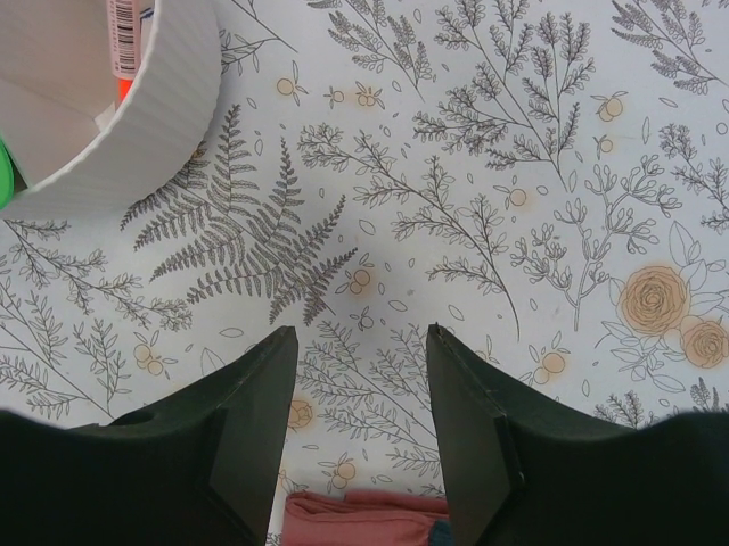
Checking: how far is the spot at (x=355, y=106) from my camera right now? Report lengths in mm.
Roughly 230mm from the viewpoint.

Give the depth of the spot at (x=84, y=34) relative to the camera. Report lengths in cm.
Maybe 16.6cm.

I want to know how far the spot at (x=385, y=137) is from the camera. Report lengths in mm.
The camera is 232mm from the spot at (x=385, y=137).

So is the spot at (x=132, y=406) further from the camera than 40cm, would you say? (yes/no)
no

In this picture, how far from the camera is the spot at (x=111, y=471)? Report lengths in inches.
Maybe 1.9in.

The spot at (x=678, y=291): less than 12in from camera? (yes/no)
yes

